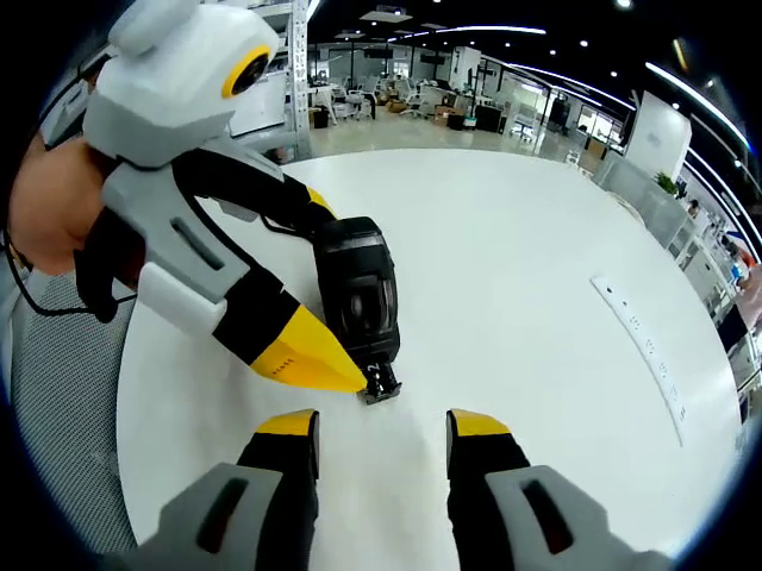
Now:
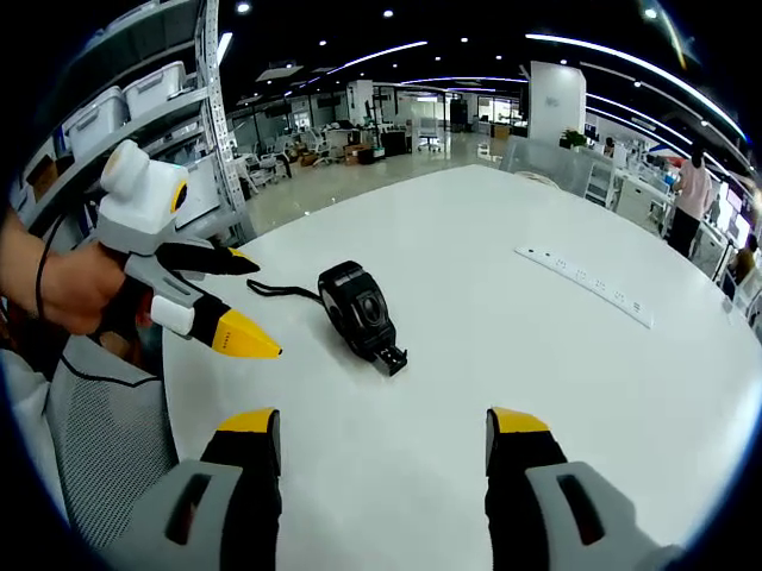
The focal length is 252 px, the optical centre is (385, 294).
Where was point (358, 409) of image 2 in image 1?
hidden
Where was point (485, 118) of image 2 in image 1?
[583, 128]
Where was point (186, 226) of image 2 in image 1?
[243, 136]
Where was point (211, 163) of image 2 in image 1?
[283, 80]
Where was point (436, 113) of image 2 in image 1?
[537, 105]
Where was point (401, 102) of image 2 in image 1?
[505, 83]
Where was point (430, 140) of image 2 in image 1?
[524, 129]
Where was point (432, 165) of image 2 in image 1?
[519, 153]
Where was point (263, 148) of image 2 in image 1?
[354, 84]
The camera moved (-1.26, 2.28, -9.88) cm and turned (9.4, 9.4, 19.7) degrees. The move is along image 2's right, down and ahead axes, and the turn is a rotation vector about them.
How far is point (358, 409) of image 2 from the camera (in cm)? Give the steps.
Match in image 1: hidden, so can't triangulate
Estimated depth ≈ 22.1 cm
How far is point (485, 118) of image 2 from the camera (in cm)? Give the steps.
Match in image 1: (583, 128)
Lens distortion: too large to triangulate
Estimated depth ≈ 477.3 cm
